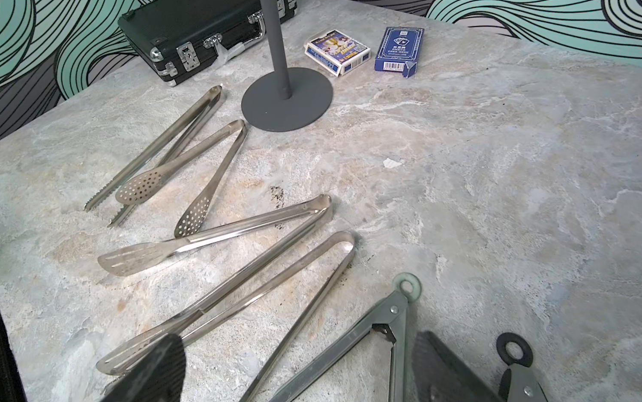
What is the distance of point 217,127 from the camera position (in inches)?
16.84

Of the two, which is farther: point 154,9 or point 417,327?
point 154,9

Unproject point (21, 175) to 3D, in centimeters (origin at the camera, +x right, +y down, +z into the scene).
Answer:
(-47.1, -3.7, 40.5)

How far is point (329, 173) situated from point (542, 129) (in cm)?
26.6

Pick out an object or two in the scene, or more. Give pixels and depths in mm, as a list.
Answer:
- blue card box [400,48]: 466 mm

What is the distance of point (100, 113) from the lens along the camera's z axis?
1.549 ft

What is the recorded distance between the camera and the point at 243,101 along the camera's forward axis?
17.71 inches

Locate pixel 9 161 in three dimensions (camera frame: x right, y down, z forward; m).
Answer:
(-0.516, -0.060, 0.423)

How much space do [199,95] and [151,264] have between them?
0.950ft

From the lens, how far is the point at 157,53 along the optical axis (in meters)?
0.443

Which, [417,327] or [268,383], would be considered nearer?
[268,383]

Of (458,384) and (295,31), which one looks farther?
(295,31)

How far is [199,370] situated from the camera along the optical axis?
0.253 metres

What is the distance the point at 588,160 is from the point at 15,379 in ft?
2.080

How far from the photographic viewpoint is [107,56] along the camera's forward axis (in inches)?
21.70

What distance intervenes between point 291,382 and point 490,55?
0.506 metres

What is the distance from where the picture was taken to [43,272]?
0.315m

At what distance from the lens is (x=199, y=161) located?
1.281 feet
